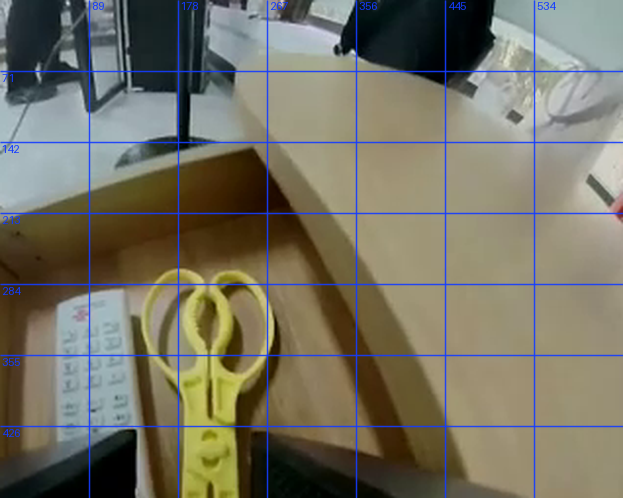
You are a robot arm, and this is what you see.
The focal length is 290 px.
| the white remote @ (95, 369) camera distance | 4.9 inches |
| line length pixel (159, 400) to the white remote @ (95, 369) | 1.7 inches |
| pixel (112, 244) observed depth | 7.8 inches |
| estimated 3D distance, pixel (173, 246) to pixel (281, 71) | 6.5 inches |
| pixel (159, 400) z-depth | 5.6 inches |
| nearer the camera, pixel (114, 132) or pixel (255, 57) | pixel (255, 57) |
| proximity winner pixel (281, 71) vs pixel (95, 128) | pixel (281, 71) |
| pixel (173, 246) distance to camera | 8.6 inches |
